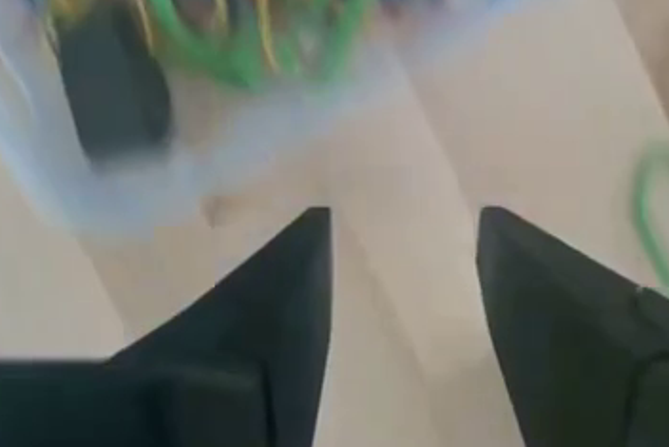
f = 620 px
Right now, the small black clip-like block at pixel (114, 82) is 11.8 centimetres from the gripper tips.
